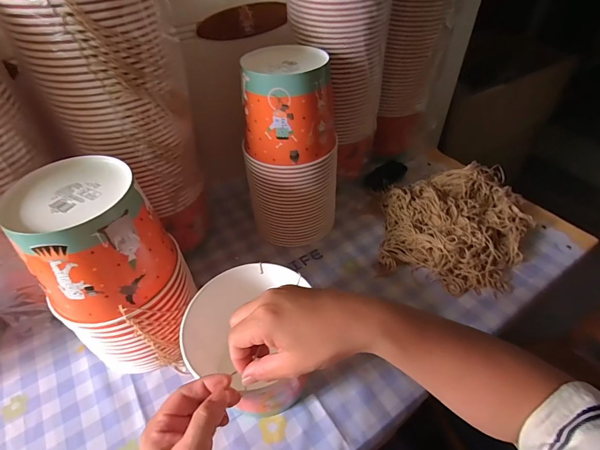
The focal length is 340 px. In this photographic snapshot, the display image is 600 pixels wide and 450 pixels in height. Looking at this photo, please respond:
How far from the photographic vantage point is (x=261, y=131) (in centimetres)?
51.4

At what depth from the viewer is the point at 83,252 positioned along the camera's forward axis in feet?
1.118

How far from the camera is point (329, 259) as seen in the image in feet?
2.101

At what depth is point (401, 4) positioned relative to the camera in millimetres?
620

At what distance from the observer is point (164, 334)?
458 mm

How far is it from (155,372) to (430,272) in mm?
471

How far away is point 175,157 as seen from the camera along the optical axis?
1.654ft

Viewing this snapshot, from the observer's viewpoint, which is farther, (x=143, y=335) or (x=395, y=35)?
(x=395, y=35)

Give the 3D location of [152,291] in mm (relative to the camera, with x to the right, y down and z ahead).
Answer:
(-180, 81, 417)

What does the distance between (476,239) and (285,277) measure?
35.6cm

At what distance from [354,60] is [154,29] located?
30.8cm

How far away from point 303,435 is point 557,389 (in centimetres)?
29.2

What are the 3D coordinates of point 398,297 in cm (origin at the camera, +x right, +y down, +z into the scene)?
(16.6, 12.2, 57.7)

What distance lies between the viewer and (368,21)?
0.520 meters

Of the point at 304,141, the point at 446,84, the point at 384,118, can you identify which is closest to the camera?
the point at 304,141

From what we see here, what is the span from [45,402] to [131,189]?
13.71 inches

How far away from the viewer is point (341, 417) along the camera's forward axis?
0.450m

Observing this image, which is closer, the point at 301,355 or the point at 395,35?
the point at 301,355

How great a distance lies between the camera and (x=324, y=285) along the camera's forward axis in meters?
0.601

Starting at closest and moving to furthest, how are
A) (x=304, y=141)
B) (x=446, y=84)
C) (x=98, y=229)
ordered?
(x=98, y=229), (x=304, y=141), (x=446, y=84)

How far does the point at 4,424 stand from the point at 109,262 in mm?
310

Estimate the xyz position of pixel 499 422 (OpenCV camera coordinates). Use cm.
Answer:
(17.0, 16.8, 29.1)

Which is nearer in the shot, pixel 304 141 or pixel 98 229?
pixel 98 229
